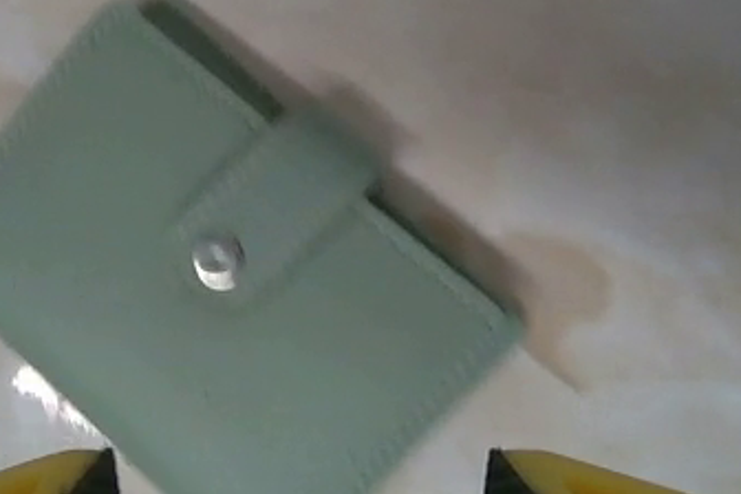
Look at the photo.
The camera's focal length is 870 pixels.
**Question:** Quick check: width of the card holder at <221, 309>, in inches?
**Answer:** 4.4 in

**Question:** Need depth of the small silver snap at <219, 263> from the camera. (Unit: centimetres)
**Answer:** 18.3 cm

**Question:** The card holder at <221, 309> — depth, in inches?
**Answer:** 7.4 in

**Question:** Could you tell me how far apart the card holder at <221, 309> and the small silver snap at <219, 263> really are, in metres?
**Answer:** 0.011 m

